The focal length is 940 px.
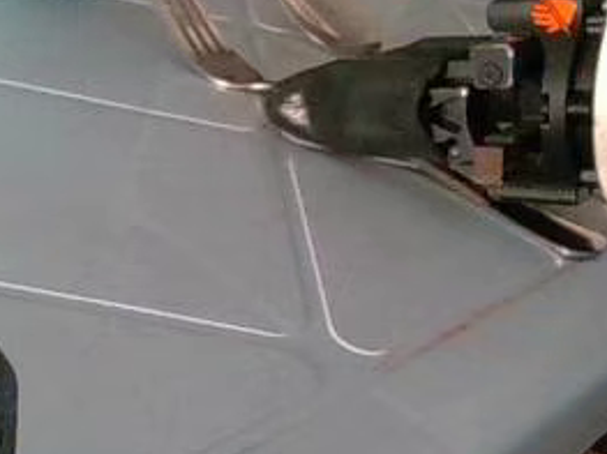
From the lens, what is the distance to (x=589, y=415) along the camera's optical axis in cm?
21.8

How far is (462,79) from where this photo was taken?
0.890ft

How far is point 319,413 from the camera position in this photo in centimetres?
18.8

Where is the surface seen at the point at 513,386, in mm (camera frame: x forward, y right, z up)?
(209, 46, -36)

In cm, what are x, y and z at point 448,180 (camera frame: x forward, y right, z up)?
(29.3, 4.4, 1.3)

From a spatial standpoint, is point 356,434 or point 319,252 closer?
point 356,434

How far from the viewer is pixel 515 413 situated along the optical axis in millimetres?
201

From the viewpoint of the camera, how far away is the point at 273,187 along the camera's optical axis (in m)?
0.272

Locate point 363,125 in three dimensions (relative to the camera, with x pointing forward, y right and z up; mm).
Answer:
(286, 17, 29)

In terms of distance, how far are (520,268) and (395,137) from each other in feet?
0.180

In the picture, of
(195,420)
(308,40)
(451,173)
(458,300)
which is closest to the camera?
(195,420)

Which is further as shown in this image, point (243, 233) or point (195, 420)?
point (243, 233)

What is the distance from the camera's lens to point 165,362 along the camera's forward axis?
19.3 centimetres

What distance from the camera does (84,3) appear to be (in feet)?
1.235

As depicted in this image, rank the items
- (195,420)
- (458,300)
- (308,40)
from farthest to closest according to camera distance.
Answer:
(308,40) → (458,300) → (195,420)

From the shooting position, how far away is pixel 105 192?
25.1 cm

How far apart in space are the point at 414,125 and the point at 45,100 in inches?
4.50

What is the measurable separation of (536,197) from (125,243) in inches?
4.81

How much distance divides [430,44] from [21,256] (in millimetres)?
137

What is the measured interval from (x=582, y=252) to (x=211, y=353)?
122 mm

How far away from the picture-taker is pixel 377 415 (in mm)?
191

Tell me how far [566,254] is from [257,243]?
0.292 feet

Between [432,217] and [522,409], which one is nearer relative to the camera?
[522,409]
